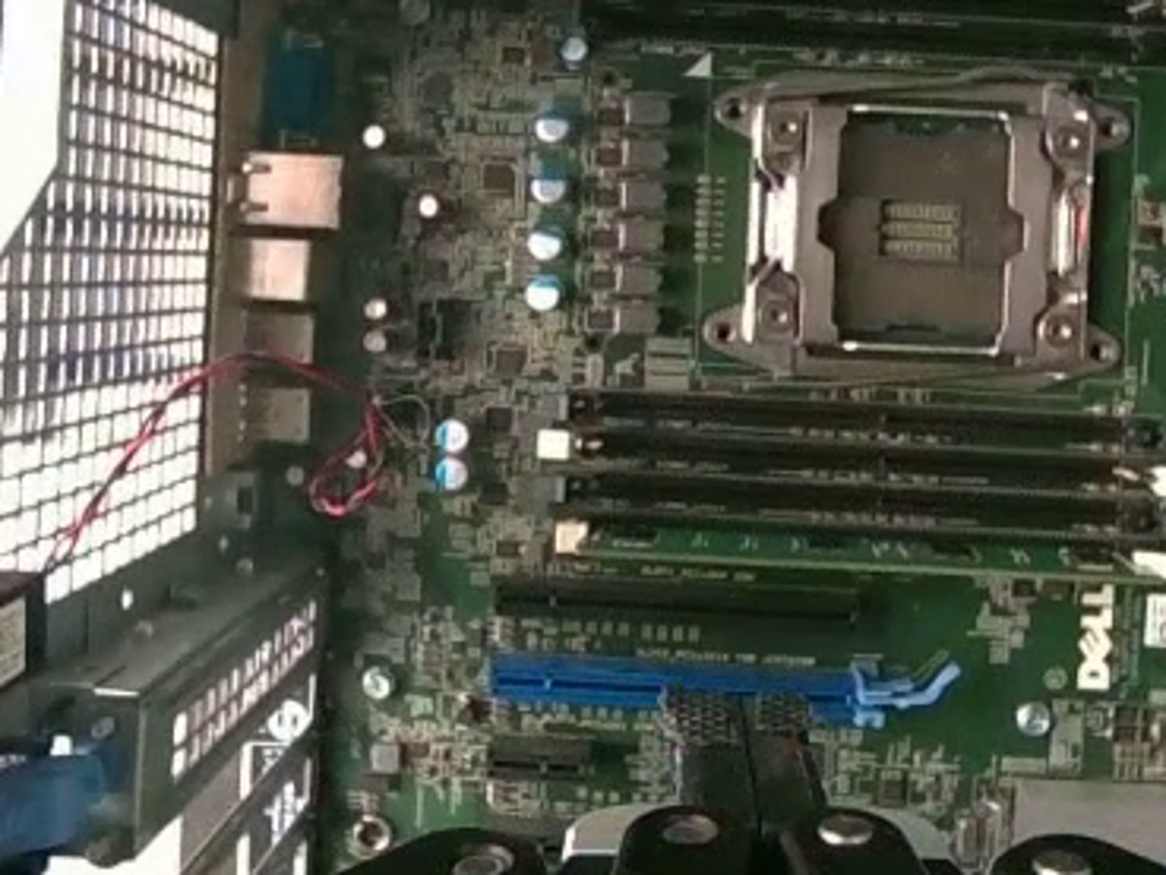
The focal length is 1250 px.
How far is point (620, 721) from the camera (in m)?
0.32
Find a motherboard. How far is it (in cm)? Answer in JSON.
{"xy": [842, 279], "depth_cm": 31.2}
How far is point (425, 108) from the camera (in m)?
0.32
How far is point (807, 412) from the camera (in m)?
0.31
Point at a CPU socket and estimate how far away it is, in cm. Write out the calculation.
Location: (917, 216)
Endpoints: (751, 223), (1088, 236)
Size in the image = √((1088 - 751)² + (236 - 223)²) = 337 px
Real size ≈ 8.4 cm
Depth = focal length · real size / size in the image = 1250 · 8.4 / 337 = 31.2 cm
